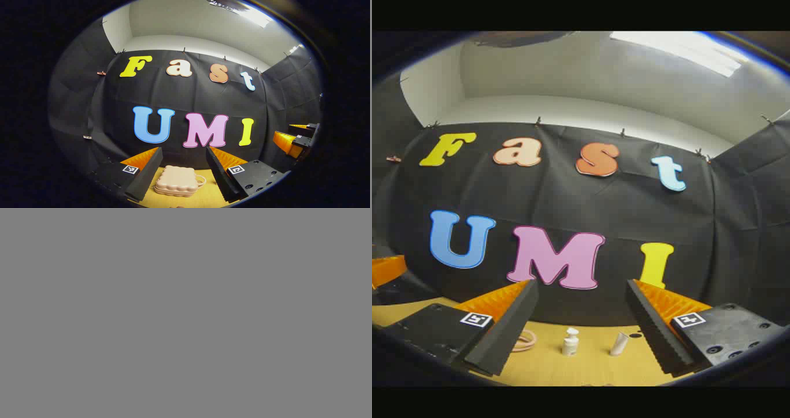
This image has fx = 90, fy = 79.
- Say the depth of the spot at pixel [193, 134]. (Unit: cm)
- 68.5 centimetres.
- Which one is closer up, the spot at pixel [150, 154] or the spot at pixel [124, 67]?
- The spot at pixel [150, 154].
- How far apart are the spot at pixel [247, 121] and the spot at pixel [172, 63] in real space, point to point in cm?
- 95.7 centimetres.
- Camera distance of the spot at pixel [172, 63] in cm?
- 82.4 centimetres.
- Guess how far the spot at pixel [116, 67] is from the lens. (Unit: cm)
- 71.6 centimetres.
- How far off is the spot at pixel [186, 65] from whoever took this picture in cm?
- 83.5 centimetres.
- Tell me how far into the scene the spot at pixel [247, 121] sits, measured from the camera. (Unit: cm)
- 74.2 centimetres.
